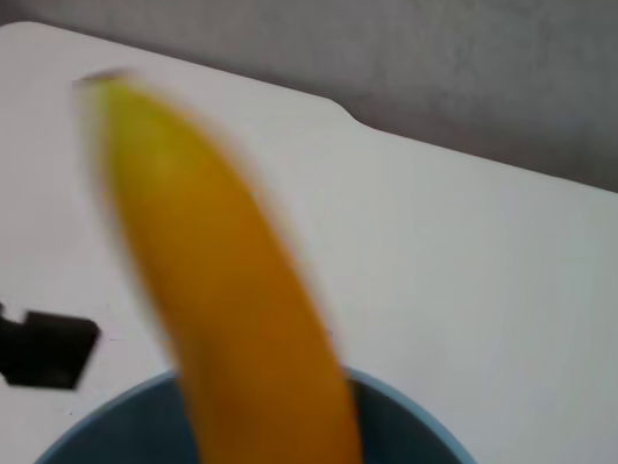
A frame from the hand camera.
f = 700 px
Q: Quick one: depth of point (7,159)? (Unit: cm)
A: The depth of point (7,159) is 55.6 centimetres.
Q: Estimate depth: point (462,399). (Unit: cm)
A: Point (462,399) appears at a camera distance of 34.3 centimetres.
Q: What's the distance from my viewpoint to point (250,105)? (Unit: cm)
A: The range from the camera to point (250,105) is 59.8 centimetres.
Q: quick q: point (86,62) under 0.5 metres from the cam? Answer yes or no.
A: No.
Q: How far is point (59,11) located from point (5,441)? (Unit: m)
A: Point (5,441) lies at a distance from point (59,11) of about 0.523 metres.
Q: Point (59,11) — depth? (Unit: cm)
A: The z-distance from the camera to point (59,11) is 74.1 centimetres.
